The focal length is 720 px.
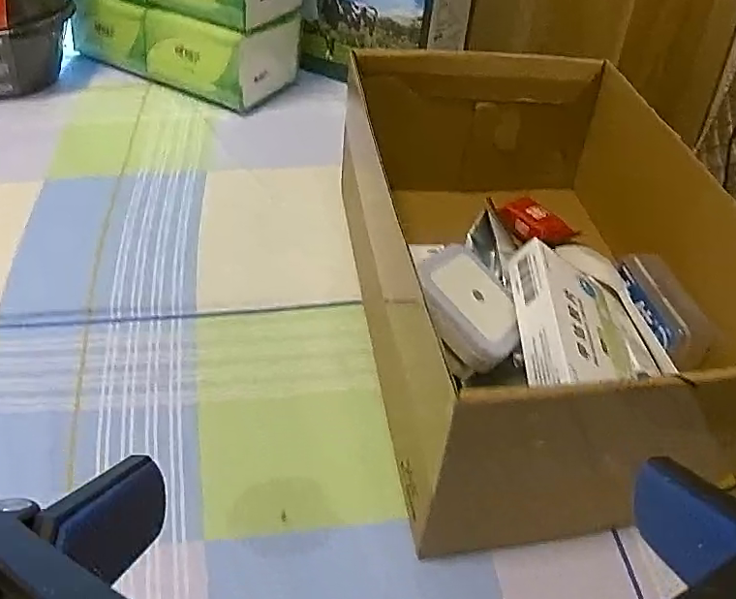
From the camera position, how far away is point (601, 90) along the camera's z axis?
547 millimetres

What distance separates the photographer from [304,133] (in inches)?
26.11

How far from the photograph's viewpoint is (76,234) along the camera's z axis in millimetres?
529

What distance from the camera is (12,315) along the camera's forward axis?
0.46m

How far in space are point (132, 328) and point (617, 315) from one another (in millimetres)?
314

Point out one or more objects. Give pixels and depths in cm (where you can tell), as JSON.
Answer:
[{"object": "white square container", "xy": [465, 297], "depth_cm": 37.4}, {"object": "white medicine carton", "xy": [562, 321], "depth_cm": 36.0}, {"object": "open cardboard box", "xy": [542, 447], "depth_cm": 30.1}, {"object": "checked table", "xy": [29, 272], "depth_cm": 49.4}, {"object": "red packet", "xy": [537, 221]}]

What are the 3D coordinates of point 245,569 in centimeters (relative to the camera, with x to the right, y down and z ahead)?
(-6.3, 13.7, 34.7)

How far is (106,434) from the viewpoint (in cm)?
40.0

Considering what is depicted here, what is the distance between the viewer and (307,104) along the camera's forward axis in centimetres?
70.6

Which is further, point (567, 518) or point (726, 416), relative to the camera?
point (567, 518)

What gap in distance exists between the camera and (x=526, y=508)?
0.34 m

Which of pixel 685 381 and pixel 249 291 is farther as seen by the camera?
pixel 249 291

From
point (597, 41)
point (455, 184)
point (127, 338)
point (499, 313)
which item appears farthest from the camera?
point (597, 41)

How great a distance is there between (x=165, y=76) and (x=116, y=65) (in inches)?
3.18

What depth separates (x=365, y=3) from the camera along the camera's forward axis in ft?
2.20

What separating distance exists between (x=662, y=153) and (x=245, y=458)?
0.34m

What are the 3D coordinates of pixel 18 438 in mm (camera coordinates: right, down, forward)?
(-208, 82, 389)

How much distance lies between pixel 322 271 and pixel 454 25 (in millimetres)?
351
